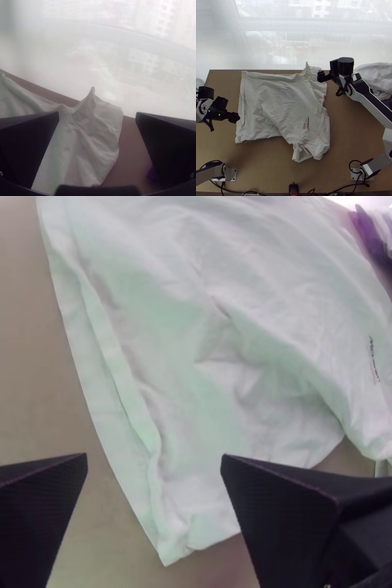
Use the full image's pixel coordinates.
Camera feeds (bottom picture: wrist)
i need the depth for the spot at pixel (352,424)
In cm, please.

30.4

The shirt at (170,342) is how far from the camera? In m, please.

0.231

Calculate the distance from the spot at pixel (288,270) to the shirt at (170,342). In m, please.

0.212

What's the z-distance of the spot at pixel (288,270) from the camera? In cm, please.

30.4

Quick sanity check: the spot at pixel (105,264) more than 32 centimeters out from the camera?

No.

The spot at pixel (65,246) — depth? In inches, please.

8.2

